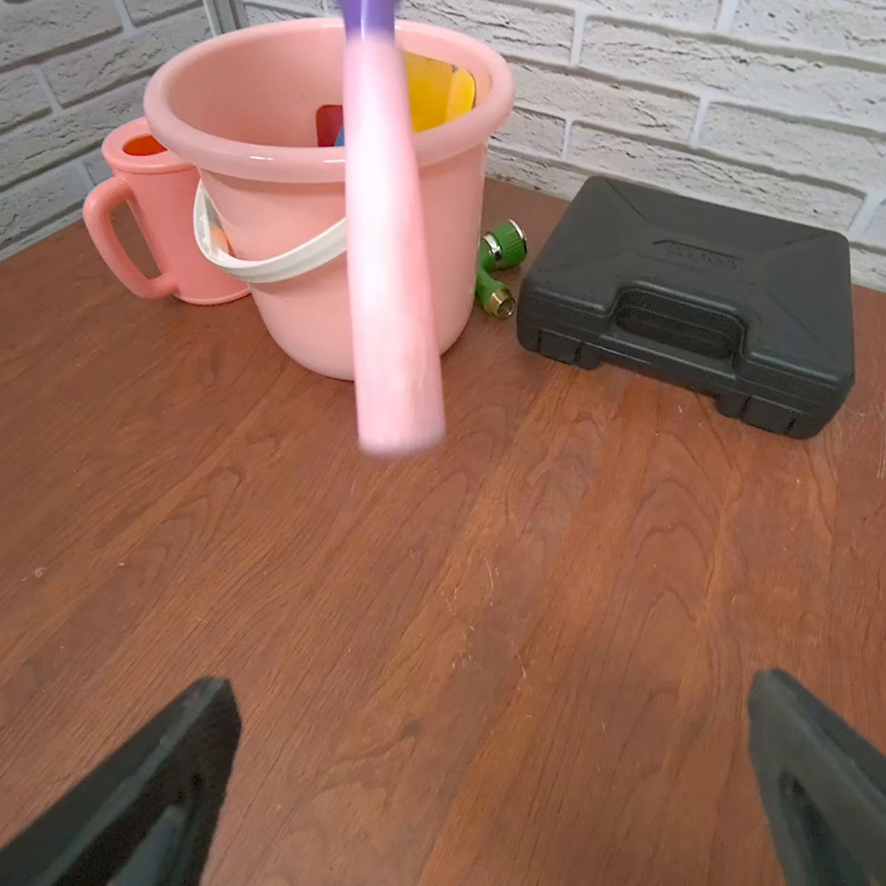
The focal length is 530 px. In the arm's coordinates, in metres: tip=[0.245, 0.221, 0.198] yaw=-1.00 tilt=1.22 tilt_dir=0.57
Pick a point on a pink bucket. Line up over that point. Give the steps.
Pink bucket: pixel (330, 273)
Where the gripper would land: (494, 848)
Gap right in the picture ~ -0.105 m
Gap up in the picture ~ 0.251 m
Picture right, in the arm's axes = (cos(yaw), sin(yaw)) = (cos(-1.00), sin(-1.00)) = (0.540, -0.841)
Picture up, in the arm's axes = (-sin(yaw), cos(yaw)) = (0.841, 0.540)
Move = gap right * picture right + gap up * picture up = -0.105 * (0.540, -0.841) + 0.251 * (0.841, 0.540) = (0.154, 0.224) m
Goal = tip + move = (0.245, 0.221) + (0.154, 0.224) = (0.399, 0.445) m
Length of the move = sqrt(0.154**2 + 0.224**2) = 0.272 m
Lined up before moving (within 0.02 m)? 0.272 >= 0.02, so no
